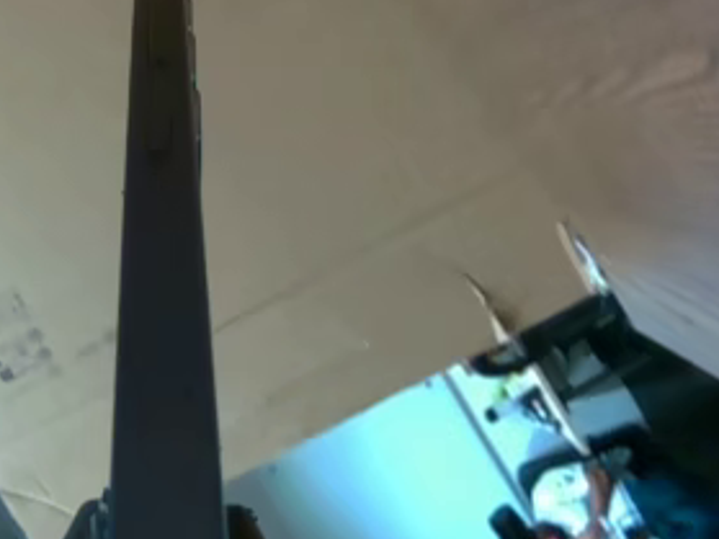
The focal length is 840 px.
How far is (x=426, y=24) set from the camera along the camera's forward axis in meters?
0.849

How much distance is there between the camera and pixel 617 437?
3750 millimetres

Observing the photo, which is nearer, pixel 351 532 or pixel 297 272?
pixel 297 272

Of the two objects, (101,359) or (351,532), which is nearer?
(101,359)

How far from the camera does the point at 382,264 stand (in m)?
0.878

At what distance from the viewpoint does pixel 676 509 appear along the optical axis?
3.310m

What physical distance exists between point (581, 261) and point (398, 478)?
3.124 meters

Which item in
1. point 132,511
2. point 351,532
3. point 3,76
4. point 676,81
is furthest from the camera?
point 351,532

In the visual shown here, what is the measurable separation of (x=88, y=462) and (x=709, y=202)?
65.5 cm

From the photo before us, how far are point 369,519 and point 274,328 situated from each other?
10.415 ft

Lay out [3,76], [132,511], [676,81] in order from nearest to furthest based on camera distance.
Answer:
[132,511], [676,81], [3,76]

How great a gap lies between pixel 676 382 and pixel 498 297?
3.009m

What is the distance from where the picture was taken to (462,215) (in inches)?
34.60

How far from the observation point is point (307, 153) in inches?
33.94

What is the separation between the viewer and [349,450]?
3.842 metres

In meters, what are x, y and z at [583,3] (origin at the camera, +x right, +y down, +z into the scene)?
(0.119, -0.146, 0.484)

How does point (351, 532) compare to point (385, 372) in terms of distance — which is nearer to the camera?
point (385, 372)

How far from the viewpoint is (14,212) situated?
84.2 cm

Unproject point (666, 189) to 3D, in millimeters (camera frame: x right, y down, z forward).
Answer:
(180, -49, 547)

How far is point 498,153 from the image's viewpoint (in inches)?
34.39

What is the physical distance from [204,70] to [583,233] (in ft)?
1.303

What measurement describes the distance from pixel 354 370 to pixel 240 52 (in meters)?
0.347

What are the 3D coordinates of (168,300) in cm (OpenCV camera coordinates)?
(-1.9, 0.3, 8.2)
